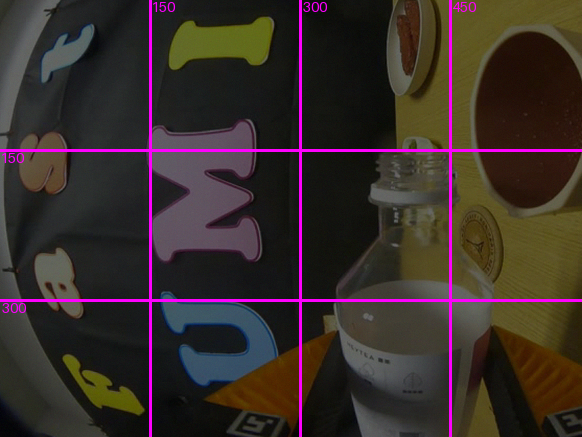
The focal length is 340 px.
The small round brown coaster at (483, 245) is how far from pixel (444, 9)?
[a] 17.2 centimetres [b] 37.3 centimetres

b

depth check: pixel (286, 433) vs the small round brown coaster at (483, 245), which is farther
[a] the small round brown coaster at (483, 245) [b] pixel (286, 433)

a

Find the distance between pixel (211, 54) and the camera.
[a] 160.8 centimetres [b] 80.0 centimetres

b

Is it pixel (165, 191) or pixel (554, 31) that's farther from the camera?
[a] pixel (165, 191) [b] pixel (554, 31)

a

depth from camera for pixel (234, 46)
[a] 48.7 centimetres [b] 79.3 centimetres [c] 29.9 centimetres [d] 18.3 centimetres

b

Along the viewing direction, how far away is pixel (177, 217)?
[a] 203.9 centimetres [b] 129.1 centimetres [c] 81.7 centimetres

c

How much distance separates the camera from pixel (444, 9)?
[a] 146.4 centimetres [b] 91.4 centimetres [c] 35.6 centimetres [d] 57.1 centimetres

c

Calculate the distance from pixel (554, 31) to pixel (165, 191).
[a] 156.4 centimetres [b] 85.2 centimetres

b

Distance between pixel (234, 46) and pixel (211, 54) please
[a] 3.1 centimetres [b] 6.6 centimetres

b

